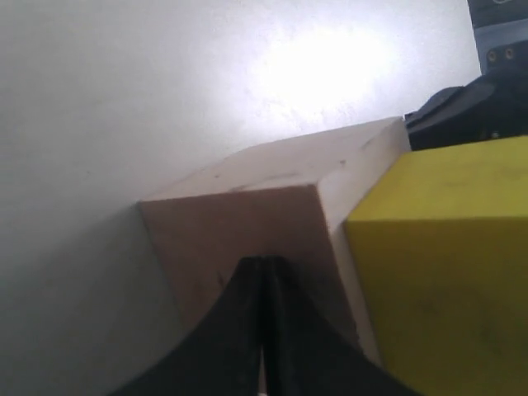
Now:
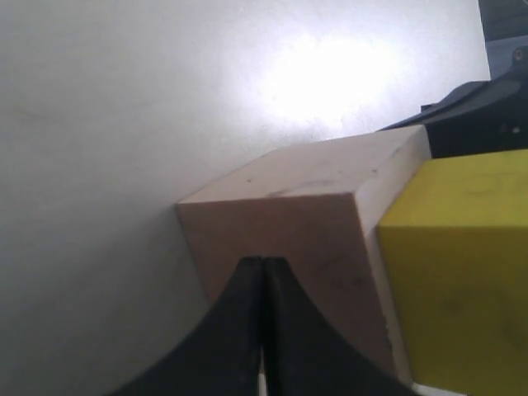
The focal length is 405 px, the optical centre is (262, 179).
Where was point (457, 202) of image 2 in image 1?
[429, 192]
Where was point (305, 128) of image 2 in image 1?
[282, 123]
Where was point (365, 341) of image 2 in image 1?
hidden
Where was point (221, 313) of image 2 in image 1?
on the gripper
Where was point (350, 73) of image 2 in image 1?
[329, 67]
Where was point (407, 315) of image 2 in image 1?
[381, 316]
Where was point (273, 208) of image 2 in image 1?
[235, 206]
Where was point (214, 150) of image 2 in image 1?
[180, 148]
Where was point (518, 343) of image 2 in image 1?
[500, 344]
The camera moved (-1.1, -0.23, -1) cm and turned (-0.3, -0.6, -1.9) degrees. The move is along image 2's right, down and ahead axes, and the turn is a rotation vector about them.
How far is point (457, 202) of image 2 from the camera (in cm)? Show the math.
Same point in image 1: (429, 192)
Lens distortion: small
Without the rotation = (429, 192) rotated by (0.3, 0.6, 1.9) degrees = (433, 196)
Shift in x = 433 - 457 = -24 px
Pixels from centre = 433 - 262 = 171 px
Depth = (focal length × move right - pixels from centre × move ahead) / shift = (405 × (-1.1) - 171 × (-1)) / (-24) = (-445.5 - (-171)) / (-24) = -274.5 / (-24) = 11.4 cm
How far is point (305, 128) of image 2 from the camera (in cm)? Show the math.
Same point in image 1: (282, 123)
Lens distortion: small
Without the rotation = (282, 123) rotated by (0.3, 0.6, 1.9) degrees = (288, 122)
Shift in x = 288 - 305 = -17 px
Pixels from centre = 288 - 262 = 26 px
Depth = (focal length × move right - pixels from centre × move ahead) / shift = (405 × (-1.1) - 26 × (-1)) / (-17) = (-445.5 - (-26)) / (-17) = -419.5 / (-17) = 24.7 cm
